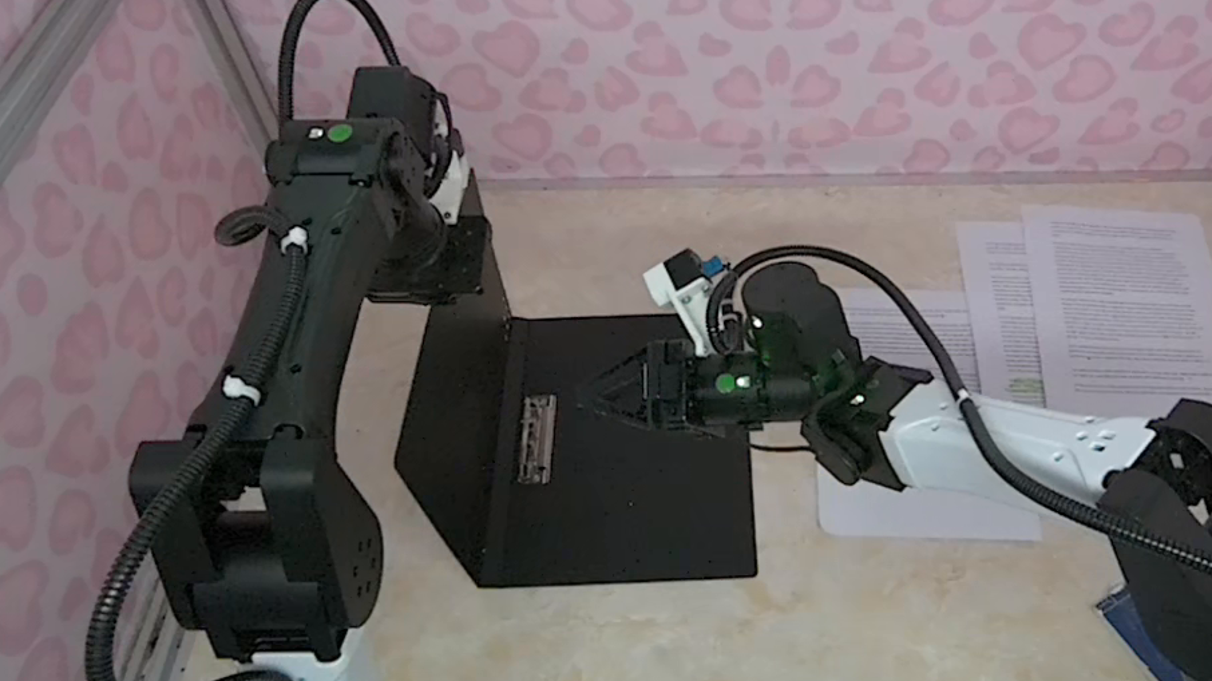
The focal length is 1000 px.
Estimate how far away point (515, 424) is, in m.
1.008
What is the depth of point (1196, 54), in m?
1.133
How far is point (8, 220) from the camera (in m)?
0.791
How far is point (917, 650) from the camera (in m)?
0.876
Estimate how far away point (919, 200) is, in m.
1.216
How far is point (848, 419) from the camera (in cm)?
69.0
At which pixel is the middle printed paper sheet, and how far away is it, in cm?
(1007, 344), 107.9 cm
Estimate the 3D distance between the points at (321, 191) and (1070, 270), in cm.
84.3
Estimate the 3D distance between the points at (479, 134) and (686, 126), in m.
0.248
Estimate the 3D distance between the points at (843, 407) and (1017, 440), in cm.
14.3
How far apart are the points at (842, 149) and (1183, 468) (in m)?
0.720
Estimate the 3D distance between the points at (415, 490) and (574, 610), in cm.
21.9
